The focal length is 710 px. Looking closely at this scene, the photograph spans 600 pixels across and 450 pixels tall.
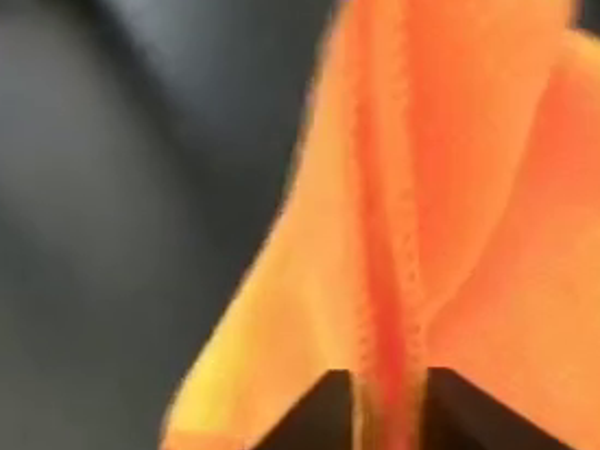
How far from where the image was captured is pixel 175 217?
0.766 ft

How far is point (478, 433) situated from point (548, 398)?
0.07 meters

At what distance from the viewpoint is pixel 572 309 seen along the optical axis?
0.14m

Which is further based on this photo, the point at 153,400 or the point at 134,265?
the point at 134,265

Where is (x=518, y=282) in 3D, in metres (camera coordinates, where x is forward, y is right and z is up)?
(0.147, 0.046, -0.012)

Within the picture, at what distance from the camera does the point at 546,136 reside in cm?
16.2

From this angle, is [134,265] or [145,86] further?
[145,86]

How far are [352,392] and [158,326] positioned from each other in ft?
0.41

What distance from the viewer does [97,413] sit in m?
0.20

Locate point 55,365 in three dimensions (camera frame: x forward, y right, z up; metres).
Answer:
(0.220, -0.076, -0.044)

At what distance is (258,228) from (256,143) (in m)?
0.04

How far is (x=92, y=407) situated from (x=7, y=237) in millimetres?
97

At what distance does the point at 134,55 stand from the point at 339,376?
235 millimetres

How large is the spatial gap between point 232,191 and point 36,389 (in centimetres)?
8.7

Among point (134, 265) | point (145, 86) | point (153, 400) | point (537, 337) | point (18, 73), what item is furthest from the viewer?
point (18, 73)

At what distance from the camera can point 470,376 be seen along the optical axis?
0.14 metres

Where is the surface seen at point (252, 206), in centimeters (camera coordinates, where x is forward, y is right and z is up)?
(22.0, -1.5, 0.5)

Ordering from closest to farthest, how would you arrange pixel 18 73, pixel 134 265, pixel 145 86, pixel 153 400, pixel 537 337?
pixel 537 337, pixel 153 400, pixel 134 265, pixel 145 86, pixel 18 73

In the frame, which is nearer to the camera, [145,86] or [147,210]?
[147,210]

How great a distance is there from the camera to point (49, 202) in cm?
27.1

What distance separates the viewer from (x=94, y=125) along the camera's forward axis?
0.29m

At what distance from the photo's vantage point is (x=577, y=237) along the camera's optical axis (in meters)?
0.15

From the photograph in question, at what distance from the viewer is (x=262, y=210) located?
21.7cm
